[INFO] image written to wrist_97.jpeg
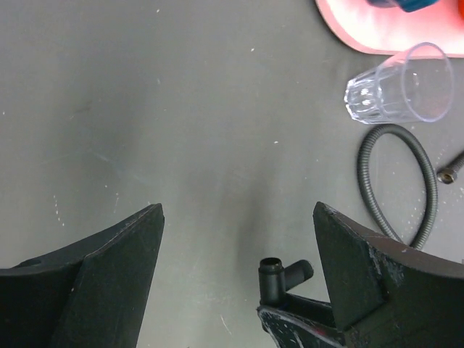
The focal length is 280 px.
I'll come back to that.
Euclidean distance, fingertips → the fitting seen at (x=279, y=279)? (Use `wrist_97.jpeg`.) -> Around 12.9 centimeters.
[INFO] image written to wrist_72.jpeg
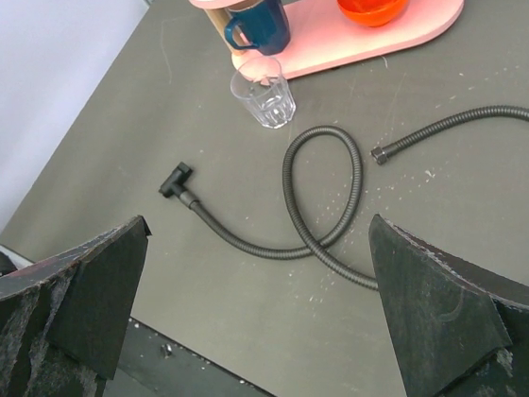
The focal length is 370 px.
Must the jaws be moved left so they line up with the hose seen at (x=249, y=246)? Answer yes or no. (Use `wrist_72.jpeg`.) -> Yes.
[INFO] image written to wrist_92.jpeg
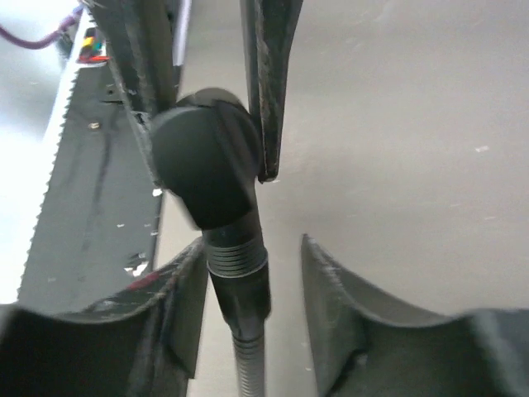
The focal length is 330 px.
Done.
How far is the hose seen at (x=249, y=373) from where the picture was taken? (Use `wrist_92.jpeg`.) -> Around 13.4 centimeters.
